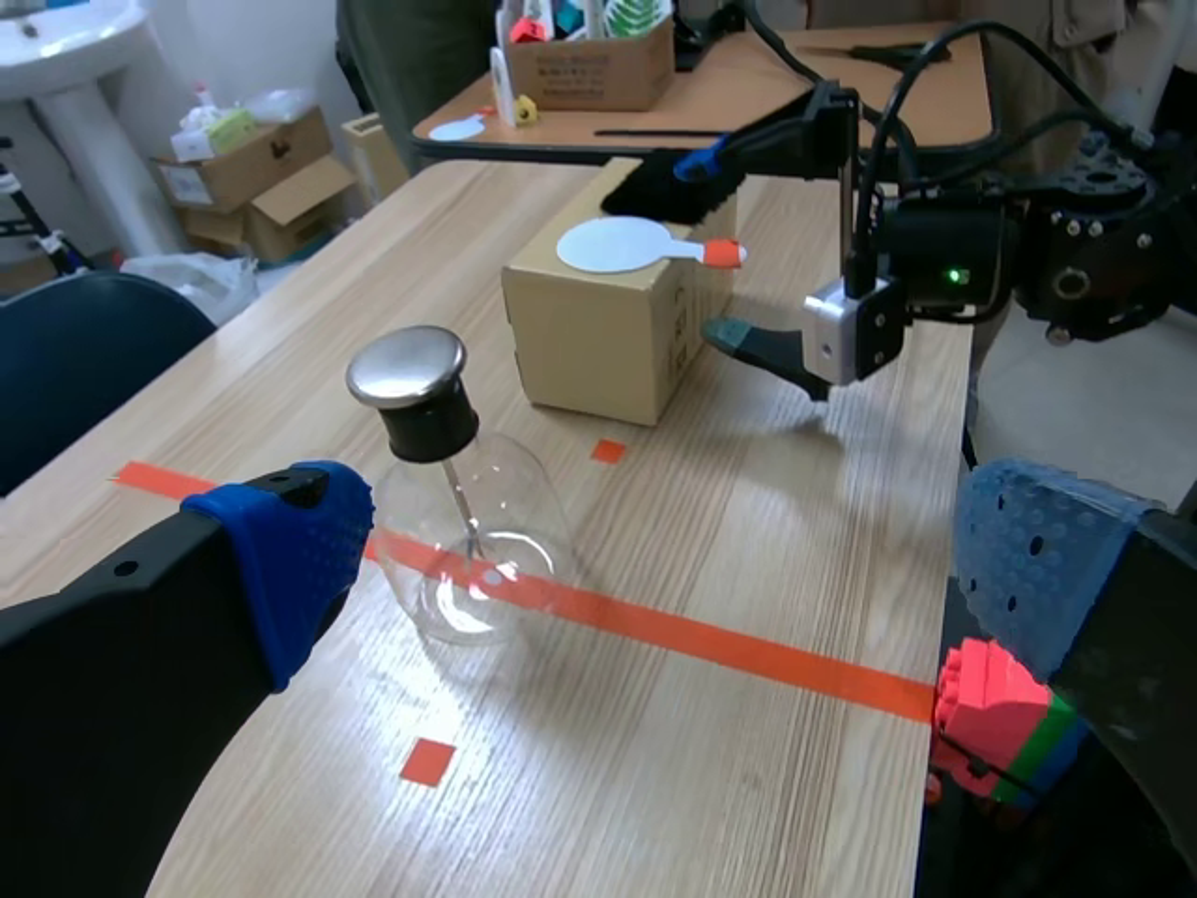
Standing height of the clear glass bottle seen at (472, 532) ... 15 centimeters.
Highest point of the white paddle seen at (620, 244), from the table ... 11 centimeters.
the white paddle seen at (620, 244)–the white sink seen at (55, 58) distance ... 206 centimeters.
